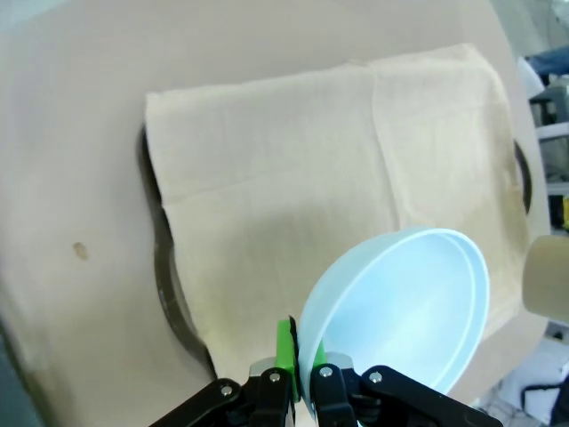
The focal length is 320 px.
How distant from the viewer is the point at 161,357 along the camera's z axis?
24.7 centimetres

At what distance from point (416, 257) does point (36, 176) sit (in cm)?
27.3

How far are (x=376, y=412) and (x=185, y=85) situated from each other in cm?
25.8

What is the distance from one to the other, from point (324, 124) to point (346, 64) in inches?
3.10

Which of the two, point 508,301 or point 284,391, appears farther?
point 508,301

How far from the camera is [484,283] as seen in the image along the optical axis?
153 millimetres

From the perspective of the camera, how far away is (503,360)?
1.205 feet

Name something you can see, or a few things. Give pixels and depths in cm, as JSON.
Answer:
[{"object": "blue bowl", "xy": [400, 307], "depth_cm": 15.8}, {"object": "mat", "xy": [293, 178], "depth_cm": 27.2}]

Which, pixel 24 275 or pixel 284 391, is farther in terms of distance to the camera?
pixel 24 275

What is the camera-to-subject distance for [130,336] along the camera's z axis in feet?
0.78

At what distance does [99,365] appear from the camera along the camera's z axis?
0.23 m

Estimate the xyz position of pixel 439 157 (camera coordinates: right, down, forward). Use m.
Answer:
(0.182, -0.070, 0.330)

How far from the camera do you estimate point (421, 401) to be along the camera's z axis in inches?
2.99

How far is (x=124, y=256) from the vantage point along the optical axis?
23.5 centimetres

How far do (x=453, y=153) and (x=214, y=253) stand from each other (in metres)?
0.29

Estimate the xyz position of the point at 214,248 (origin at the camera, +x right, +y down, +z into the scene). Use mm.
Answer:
(-50, 22, 249)

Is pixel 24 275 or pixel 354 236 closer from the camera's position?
pixel 24 275

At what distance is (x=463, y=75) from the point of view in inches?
13.19
